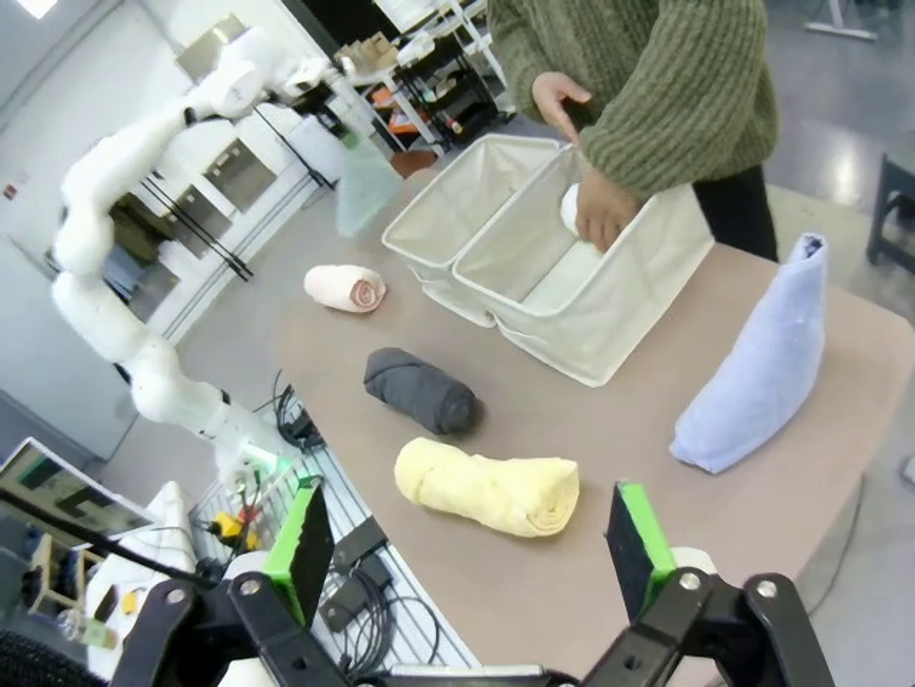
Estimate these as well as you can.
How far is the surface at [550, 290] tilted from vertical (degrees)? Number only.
89
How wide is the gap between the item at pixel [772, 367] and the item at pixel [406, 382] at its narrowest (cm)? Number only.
25.9
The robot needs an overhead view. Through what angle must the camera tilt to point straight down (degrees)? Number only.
50
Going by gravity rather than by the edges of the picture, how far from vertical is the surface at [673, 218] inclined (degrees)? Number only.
1
